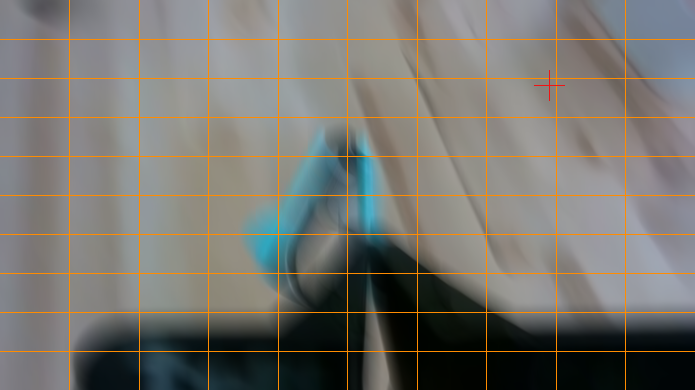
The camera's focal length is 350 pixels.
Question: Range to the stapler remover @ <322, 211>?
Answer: Along the camera's viewing axis, the stapler remover @ <322, 211> is 12.4 centimeters out.

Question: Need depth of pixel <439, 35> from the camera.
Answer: From the viewpoint of this photo, pixel <439, 35> is 26.4 centimeters away.

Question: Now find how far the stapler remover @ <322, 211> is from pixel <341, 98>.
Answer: The Euclidean distance from pixel <341, 98> to the stapler remover @ <322, 211> measures 14.8 centimeters.

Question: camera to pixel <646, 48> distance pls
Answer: Relative to the camera, pixel <646, 48> sits at a depth of 22.5 centimeters.

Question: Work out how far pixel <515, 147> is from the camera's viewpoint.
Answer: The camera is separated from pixel <515, 147> by 22.6 centimeters.

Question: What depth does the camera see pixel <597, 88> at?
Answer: As far as I can tell, pixel <597, 88> is 23.6 centimeters from the camera.

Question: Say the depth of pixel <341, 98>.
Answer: The camera depth at pixel <341, 98> is 25.2 centimeters.

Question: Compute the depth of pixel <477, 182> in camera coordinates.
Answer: From the lens, pixel <477, 182> is about 22.0 centimeters away.

